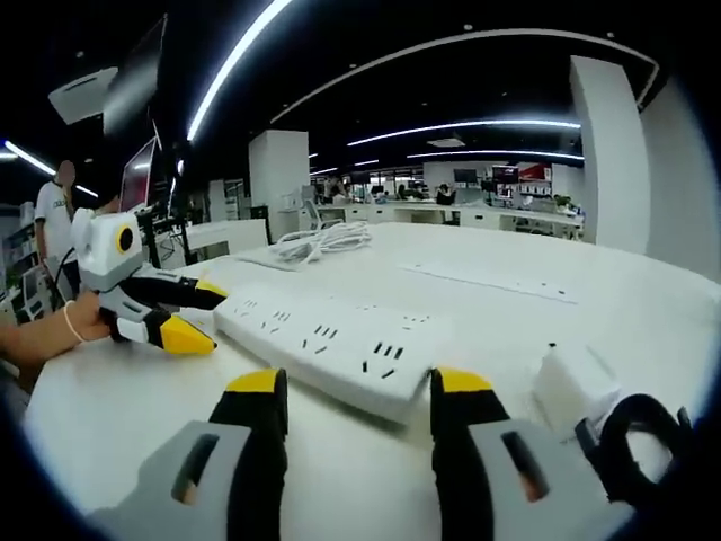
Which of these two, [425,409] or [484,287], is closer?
[425,409]

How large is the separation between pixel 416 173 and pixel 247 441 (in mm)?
5595

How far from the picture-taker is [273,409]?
74 millimetres

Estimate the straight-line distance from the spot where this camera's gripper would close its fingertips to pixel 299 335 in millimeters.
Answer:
58

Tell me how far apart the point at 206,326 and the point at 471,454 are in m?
0.267

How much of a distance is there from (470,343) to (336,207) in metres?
3.210

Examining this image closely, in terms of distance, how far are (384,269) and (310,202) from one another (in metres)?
3.160

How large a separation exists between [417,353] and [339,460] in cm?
7.6

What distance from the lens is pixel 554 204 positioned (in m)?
2.556

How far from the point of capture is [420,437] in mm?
102

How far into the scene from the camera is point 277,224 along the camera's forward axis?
4.061 metres

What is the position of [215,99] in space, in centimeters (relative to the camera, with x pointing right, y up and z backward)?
(-224.5, 264.9, -247.4)

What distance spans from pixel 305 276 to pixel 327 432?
0.281m

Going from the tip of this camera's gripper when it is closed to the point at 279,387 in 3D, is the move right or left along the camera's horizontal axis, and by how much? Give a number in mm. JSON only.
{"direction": "left", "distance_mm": 47}

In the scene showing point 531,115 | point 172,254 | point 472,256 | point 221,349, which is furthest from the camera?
point 531,115

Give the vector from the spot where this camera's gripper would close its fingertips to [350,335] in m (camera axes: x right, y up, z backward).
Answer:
(-0.017, 0.014, -0.020)

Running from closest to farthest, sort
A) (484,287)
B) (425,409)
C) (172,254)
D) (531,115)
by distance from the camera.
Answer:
(425,409) → (484,287) → (172,254) → (531,115)

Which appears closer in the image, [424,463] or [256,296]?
[424,463]

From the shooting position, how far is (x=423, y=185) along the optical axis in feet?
16.430

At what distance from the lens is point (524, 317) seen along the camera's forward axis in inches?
8.02

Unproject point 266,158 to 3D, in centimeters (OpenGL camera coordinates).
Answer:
(-172.8, 206.0, -381.6)

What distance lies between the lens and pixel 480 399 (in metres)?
0.076

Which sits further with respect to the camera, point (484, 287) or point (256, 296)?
point (484, 287)

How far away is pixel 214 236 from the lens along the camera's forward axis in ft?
5.721

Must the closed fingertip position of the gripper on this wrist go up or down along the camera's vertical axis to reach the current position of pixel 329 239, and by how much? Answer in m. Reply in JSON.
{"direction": "up", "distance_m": 0.119}

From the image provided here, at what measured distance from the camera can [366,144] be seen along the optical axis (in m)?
4.917

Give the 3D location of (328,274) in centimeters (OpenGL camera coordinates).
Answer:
(-5.0, -0.7, -37.5)
